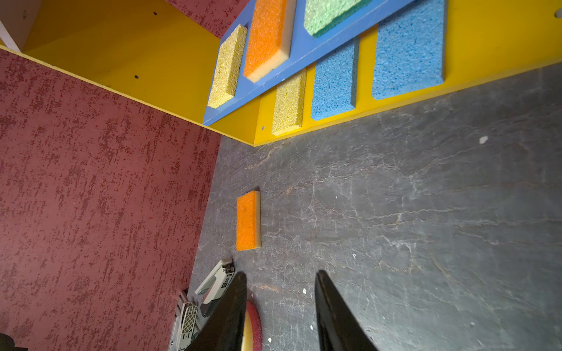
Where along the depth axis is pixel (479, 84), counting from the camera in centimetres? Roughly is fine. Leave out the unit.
21
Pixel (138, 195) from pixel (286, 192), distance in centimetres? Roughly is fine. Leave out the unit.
49
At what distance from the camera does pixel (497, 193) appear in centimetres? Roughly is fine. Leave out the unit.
18
